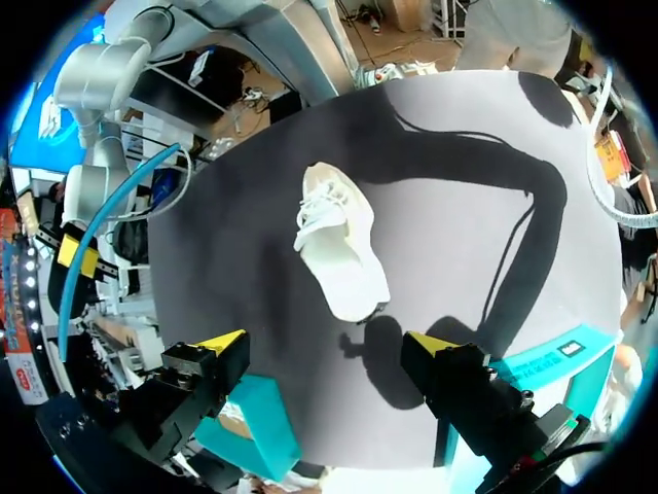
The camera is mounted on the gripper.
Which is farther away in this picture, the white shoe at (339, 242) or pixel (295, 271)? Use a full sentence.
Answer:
Of the white shoe at (339, 242) and pixel (295, 271), the camera is farther from pixel (295, 271).
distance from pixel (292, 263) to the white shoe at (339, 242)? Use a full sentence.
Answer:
The estimated distance from the white shoe at (339, 242) to pixel (292, 263) is 7.5in.
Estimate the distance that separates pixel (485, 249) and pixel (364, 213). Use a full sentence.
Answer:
Measured point to point, pixel (485, 249) and pixel (364, 213) are 9.2in apart.
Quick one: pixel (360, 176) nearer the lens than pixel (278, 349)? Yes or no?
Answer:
Yes
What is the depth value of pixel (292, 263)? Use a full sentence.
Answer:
In this image, the depth of pixel (292, 263) is roughly 18.0in.
